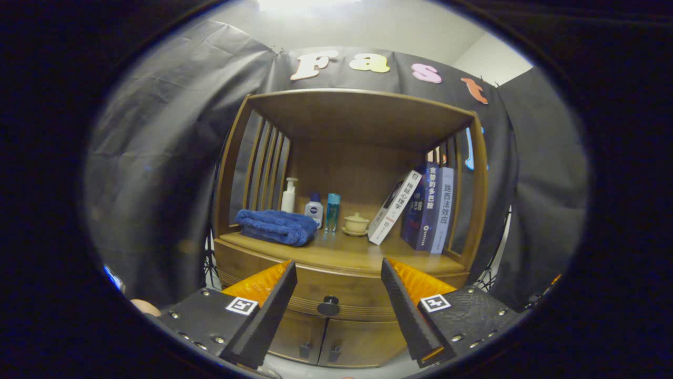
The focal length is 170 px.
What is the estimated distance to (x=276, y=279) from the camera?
106 mm

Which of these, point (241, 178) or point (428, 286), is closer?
point (428, 286)

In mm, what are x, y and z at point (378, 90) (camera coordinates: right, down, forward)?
(188, -611, 696)

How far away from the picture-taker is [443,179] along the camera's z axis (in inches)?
14.89

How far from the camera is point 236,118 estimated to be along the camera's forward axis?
31.7cm

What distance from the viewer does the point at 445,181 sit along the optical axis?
0.377m

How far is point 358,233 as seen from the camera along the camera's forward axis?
0.514 metres

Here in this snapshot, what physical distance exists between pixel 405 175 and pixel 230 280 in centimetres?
58.7

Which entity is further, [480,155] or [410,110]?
[410,110]

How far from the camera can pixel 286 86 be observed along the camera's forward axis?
75.1 cm

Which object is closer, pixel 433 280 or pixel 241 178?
pixel 433 280

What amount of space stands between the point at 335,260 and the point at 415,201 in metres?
0.304

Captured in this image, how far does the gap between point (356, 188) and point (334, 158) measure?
0.158 m

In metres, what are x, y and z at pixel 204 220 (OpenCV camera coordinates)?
(-0.657, 0.130, 0.626)

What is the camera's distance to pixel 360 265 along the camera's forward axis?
0.983ft

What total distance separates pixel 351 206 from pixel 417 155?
0.346 m

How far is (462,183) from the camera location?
2.040 feet
